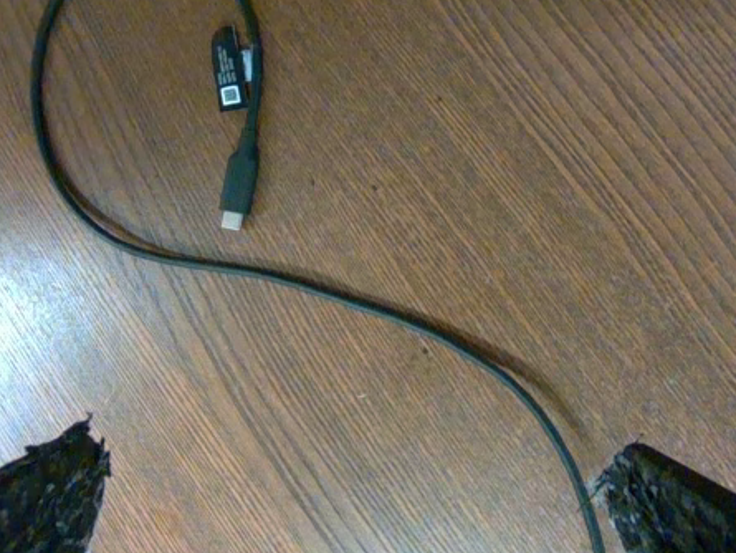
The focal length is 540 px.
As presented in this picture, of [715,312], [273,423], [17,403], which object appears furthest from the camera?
[17,403]

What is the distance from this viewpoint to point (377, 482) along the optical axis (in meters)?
0.217

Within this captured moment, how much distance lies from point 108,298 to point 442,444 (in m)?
0.157

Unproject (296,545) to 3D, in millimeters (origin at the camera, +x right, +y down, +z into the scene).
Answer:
(-30, 113, 224)

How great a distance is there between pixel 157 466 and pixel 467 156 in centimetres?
18.6

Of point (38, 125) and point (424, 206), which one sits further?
point (38, 125)

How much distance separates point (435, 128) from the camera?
0.210m

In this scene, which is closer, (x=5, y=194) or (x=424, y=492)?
(x=424, y=492)

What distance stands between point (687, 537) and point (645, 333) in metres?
0.135

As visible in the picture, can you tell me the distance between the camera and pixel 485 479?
21.0 cm

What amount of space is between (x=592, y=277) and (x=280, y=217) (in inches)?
4.91

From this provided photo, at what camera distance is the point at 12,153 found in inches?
9.55

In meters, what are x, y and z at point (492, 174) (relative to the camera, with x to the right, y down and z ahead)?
(0.048, -0.039, 0.207)

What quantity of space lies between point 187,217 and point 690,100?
201mm

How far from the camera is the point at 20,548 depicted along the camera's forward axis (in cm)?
7.2

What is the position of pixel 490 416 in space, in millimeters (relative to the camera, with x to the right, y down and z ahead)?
(48, 54, 209)

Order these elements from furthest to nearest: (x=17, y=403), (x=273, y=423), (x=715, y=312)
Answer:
(x=17, y=403), (x=273, y=423), (x=715, y=312)

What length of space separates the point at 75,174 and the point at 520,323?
0.201 m

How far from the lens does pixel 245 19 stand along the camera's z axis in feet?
0.724

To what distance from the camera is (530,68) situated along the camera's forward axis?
0.203 m

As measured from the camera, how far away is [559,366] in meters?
0.204

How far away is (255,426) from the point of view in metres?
0.226
